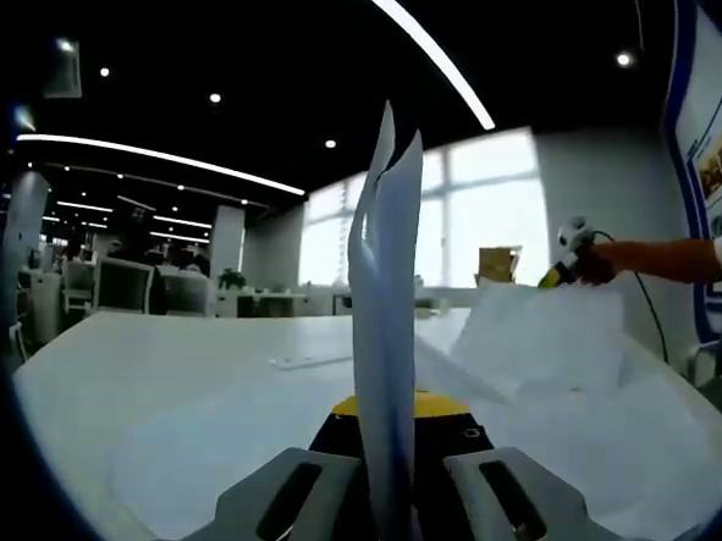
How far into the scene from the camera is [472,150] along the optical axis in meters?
2.61

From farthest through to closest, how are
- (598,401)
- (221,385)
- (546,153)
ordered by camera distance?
1. (546,153)
2. (221,385)
3. (598,401)

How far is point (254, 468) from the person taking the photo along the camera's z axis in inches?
5.04

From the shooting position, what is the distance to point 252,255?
22.206 ft

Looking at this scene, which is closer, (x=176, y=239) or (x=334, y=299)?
(x=334, y=299)

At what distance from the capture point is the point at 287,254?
5239 millimetres

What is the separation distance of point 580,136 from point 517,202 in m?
1.12

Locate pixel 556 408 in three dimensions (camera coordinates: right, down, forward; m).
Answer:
(0.205, 0.152, 0.187)

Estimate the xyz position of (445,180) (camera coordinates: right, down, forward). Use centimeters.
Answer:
(99.5, -109.7, 284.9)

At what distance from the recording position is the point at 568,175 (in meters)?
1.79

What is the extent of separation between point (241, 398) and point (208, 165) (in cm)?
400.7

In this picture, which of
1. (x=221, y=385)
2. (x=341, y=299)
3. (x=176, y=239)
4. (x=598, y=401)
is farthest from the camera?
(x=176, y=239)

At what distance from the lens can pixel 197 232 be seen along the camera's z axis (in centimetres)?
604.3

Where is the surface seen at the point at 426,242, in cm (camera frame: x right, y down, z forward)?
(77.4, -33.3, 294.9)

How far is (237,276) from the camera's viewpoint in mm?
3276

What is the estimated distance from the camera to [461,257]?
2.62 meters

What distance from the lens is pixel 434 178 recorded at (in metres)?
2.96

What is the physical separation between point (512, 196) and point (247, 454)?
2.81m

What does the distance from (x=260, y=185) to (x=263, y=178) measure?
1.46m

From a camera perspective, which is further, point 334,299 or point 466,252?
point 334,299

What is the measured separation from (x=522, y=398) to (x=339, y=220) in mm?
4086

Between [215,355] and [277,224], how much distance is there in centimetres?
581.2

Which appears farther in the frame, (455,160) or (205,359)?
(455,160)
